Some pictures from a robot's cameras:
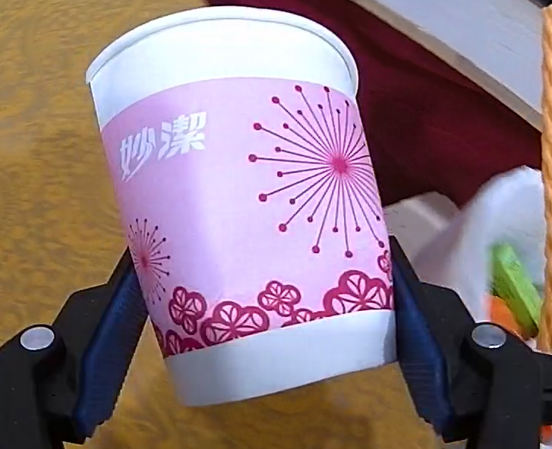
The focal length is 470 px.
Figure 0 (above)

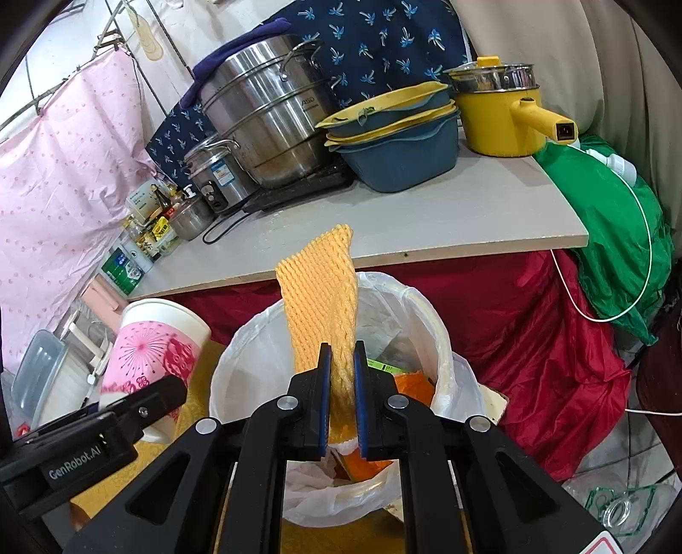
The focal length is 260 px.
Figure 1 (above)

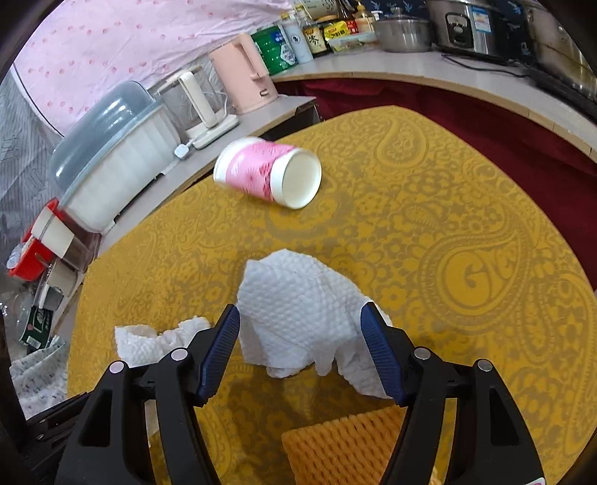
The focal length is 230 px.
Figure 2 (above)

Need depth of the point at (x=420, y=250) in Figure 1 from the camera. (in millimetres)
275 millimetres
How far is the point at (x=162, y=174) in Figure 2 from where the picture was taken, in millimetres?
521 millimetres
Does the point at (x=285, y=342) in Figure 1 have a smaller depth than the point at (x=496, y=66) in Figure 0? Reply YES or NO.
YES
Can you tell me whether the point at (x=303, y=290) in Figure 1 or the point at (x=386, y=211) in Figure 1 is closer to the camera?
the point at (x=303, y=290) in Figure 1
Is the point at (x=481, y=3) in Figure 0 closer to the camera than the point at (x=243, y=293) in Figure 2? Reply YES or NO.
NO
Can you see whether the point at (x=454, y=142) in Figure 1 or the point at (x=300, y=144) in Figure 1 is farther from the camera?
the point at (x=300, y=144) in Figure 1
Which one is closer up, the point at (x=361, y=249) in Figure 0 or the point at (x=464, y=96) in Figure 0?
the point at (x=361, y=249) in Figure 0
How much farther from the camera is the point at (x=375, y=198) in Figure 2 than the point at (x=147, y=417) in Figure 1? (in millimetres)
90 millimetres
